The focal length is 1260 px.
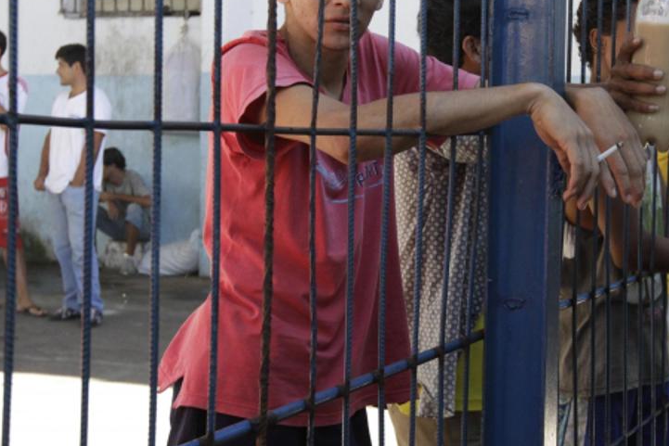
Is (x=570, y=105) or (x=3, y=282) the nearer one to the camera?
(x=570, y=105)

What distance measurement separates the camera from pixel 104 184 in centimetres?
1086

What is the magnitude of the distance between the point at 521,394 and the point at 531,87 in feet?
1.68

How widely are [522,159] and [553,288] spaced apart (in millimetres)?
213

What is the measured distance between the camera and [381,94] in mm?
2137

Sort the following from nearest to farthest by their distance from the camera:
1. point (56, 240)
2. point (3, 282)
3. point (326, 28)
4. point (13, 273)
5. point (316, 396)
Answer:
point (13, 273) → point (316, 396) → point (326, 28) → point (56, 240) → point (3, 282)

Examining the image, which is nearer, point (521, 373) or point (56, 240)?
point (521, 373)

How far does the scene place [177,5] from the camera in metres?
11.3

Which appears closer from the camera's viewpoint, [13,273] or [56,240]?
[13,273]

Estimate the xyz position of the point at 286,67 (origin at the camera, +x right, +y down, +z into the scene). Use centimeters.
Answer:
(-7, -21, 170)

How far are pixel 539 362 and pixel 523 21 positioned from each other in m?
0.53

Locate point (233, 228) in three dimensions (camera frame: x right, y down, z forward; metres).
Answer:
(-0.16, 0.01, 2.01)

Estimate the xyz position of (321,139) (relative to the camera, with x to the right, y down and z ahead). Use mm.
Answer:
(-17, -109, 1655)

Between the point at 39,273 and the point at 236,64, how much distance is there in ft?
31.8

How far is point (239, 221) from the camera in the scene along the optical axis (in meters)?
2.00

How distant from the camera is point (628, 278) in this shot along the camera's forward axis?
2441 mm

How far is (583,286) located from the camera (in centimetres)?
259

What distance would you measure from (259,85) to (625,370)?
993mm

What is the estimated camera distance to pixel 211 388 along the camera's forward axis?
4.52 feet

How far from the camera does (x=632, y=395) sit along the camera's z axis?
8.88 ft

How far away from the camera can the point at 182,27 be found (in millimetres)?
11009

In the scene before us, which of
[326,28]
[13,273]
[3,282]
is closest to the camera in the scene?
[13,273]

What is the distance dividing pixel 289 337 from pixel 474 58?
33.9 inches
